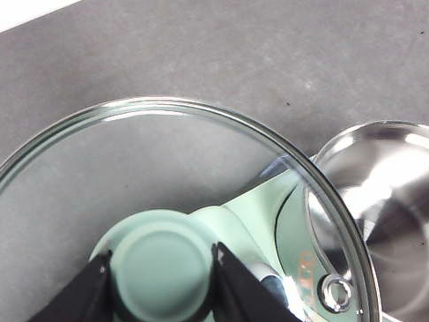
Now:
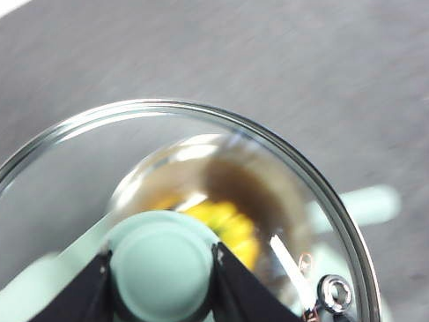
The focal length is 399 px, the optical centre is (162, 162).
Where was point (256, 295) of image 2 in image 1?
on the gripper
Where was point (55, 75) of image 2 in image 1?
[214, 32]
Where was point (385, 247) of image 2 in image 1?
out of view
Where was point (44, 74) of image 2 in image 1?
[203, 29]
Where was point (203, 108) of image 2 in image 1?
moved
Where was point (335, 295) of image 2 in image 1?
moved
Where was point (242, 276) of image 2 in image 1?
on the gripper
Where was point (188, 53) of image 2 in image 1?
[355, 32]
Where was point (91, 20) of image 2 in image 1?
out of view
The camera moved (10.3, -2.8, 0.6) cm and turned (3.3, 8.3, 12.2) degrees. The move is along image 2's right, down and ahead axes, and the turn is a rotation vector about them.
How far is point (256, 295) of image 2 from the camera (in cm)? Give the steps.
Same point in image 1: it moves with the camera, so can't triangulate
Depth by eye ≈ 8.8 cm
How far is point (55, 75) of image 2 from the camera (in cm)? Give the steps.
Same point in image 1: (214, 32)
Lens distortion: small
Without the rotation = (214, 32) rotated by (-3.3, -8.3, -12.2) degrees = (130, 55)
Disparity in x = 130 - 55 = 75 px
Pixels from centre = 130 - 162 = -32 px
Depth = (focal length * move right - pixels from centre * move ahead) / disparity = (399 * 10.3 - (-32) * 0.6) / 75 = (4109.7 - (-19.2)) / 75 = 4128.9 / 75 = 55.1 cm
